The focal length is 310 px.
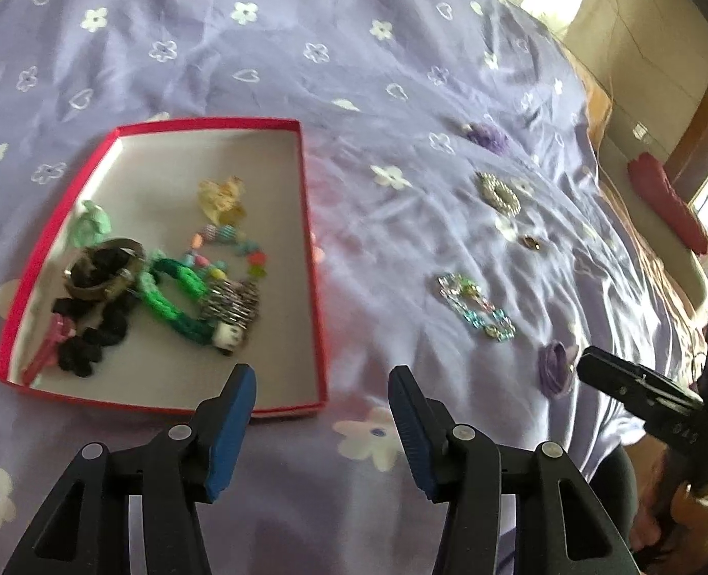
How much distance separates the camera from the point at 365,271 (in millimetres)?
233

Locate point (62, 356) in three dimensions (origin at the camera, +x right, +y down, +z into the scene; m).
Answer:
(-0.169, 0.040, 0.122)

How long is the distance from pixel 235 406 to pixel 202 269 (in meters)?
0.134

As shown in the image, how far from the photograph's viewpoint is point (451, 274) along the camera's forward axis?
0.851 feet

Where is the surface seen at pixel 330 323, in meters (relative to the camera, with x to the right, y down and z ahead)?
(-0.014, 0.023, 0.196)

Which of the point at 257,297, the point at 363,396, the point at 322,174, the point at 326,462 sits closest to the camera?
the point at 326,462

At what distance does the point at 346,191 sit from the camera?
285 millimetres

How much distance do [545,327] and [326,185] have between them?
0.800 feet

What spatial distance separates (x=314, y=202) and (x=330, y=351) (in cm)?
14.0

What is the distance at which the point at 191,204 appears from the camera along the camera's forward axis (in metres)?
0.231

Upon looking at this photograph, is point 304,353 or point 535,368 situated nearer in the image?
point 304,353

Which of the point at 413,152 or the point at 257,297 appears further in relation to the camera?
the point at 413,152

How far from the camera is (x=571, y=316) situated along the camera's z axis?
267 millimetres

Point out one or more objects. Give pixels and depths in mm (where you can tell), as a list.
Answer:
- flowered bedspread [284, 59]: 388 mm
- red cloth [668, 202]
- dark bangle [101, 268]
- beaded string [228, 253]
- shallow red box [307, 242]: 209 mm
- green bracelet [173, 298]

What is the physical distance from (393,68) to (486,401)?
0.555 meters

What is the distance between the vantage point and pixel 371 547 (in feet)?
0.349

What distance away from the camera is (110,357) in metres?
0.145

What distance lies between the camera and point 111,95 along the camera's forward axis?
0.864 ft
